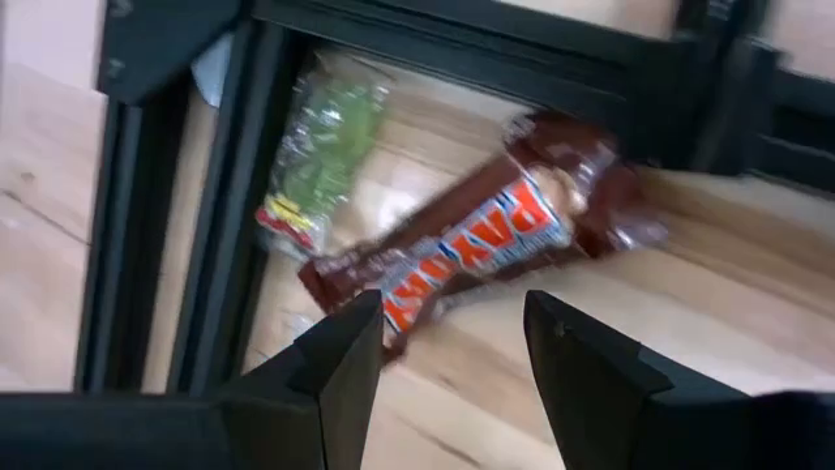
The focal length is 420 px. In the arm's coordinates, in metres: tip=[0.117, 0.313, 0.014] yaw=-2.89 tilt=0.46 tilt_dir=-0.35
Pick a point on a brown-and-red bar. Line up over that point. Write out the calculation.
Brown-and-red bar: at (476, 248)
Where the gripper would land: (477, 297)
Offset right in the image ≈ 0.002 m
Offset up in the image ≈ 0.016 m
Image right, in the arm's axes = (cos(yaw), sin(yaw)) = (cos(-2.89), sin(-2.89)) = (-0.969, -0.249)
Image up, in the arm's axes = (-sin(yaw), cos(yaw)) = (0.249, -0.969)
Move = offset right × image right + offset up × image up = 0.002 × (-0.969, -0.249) + 0.016 × (0.249, -0.969) = (0.002, -0.016) m
New position = tip + move = (0.117, 0.313) + (0.002, -0.016) = (0.119, 0.297) m
Length of the move = √(0.002² + (-0.016)²) = 0.016 m
Lined up already (within 0.02 m)? 0.016 < 0.02, so yes
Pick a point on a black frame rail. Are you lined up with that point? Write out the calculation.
Black frame rail: at (144, 223)
Where the gripper would land: (477, 297)
Offset right in the image ≈ -0.136 m
Offset up in the image ≈ 0.020 m
Image right, in the arm's axes = (cos(yaw), sin(yaw)) = (cos(-2.89), sin(-2.89)) = (-0.969, -0.249)
Image up, in the arm's axes = (-sin(yaw), cos(yaw)) = (0.249, -0.969)
Move = offset right × image right + offset up × image up = -0.136 × (-0.969, -0.249) + 0.020 × (0.249, -0.969) = (0.137, 0.014) m
New position = tip + move = (0.117, 0.313) + (0.137, 0.014) = (0.254, 0.327) m
Length of the move = √(0.137² + 0.014²) = 0.138 m
Lined up (within 0.02 m)? 0.138 ≥ 0.02, so no
